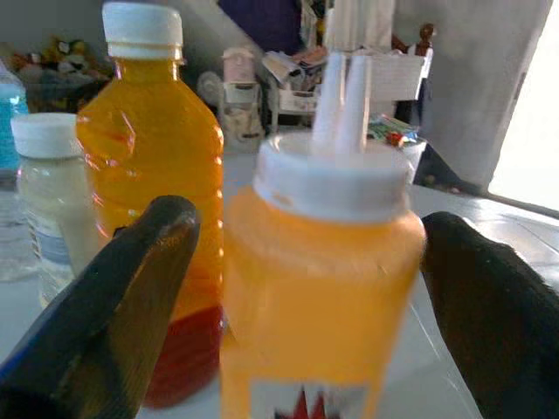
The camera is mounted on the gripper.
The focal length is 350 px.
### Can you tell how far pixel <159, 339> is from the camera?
Approx. 7.7 cm

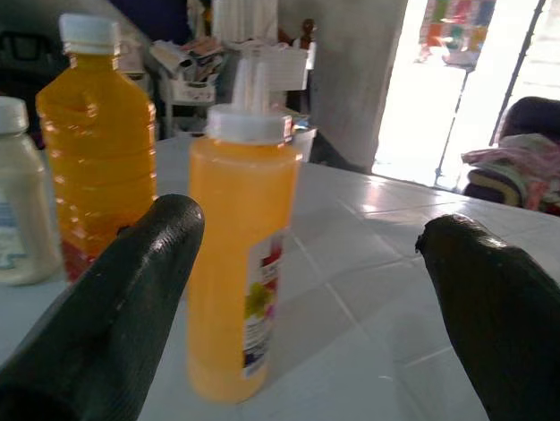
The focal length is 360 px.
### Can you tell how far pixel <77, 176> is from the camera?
Approx. 20.8 cm

